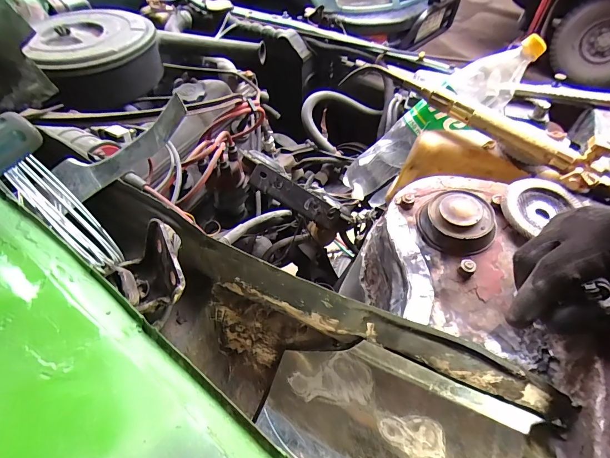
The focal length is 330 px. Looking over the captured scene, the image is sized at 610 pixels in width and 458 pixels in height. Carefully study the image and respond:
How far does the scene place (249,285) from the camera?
29.8 cm

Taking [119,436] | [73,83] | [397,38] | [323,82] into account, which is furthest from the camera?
[397,38]

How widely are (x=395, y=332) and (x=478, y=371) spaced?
0.065 meters

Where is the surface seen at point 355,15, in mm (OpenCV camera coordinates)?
(303, -1271, 1991)

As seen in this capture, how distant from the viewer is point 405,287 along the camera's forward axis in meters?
0.334

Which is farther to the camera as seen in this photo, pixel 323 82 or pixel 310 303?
pixel 323 82

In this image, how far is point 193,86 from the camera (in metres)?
0.650

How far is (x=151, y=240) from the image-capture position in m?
0.305

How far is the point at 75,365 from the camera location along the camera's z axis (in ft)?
0.557

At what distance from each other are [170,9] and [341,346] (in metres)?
0.926

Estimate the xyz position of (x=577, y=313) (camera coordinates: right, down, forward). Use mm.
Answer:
(194, 60, 237)

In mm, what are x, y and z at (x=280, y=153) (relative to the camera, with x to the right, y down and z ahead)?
(-56, -172, 757)

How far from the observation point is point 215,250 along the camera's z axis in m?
0.280

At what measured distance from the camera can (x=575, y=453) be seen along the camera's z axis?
218 mm

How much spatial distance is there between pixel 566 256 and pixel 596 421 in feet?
0.346

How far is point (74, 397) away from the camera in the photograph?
0.524ft

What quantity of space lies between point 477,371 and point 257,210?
59.0 cm

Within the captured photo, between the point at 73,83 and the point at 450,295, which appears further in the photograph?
the point at 73,83

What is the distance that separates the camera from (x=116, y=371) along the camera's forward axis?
0.562 ft

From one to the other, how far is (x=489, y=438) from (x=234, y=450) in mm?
203

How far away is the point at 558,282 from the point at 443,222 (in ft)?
0.386

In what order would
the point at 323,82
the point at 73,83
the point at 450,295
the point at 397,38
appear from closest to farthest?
1. the point at 450,295
2. the point at 73,83
3. the point at 323,82
4. the point at 397,38
